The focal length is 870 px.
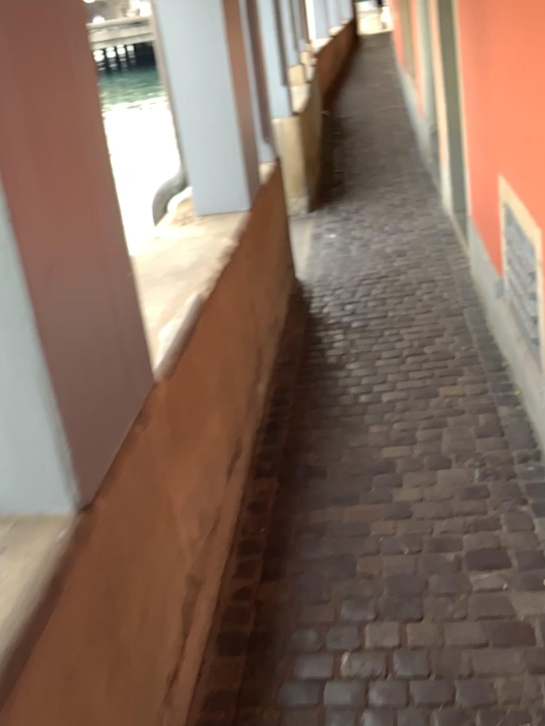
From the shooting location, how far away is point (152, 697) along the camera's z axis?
186cm

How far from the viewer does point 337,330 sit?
14.0 ft

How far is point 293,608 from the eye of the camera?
93.4 inches

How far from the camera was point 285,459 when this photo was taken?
3.17 meters

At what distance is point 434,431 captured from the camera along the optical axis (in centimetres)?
317

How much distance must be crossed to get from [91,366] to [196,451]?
0.77 meters

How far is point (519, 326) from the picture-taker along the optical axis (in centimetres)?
286

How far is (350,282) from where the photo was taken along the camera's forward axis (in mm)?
4864

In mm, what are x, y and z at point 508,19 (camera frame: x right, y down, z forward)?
(745, -1088, 2737)

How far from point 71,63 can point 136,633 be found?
1129mm

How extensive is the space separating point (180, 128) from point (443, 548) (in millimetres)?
2121

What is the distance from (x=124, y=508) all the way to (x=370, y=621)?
82 cm

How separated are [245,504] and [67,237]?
1502mm

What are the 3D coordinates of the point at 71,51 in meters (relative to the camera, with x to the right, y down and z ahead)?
(-0.38, -0.58, 1.58)

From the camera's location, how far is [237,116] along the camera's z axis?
11.8ft

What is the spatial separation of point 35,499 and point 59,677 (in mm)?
344

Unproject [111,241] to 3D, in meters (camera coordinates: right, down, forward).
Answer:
(-0.35, -0.27, 1.88)

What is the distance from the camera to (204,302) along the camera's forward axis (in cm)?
273
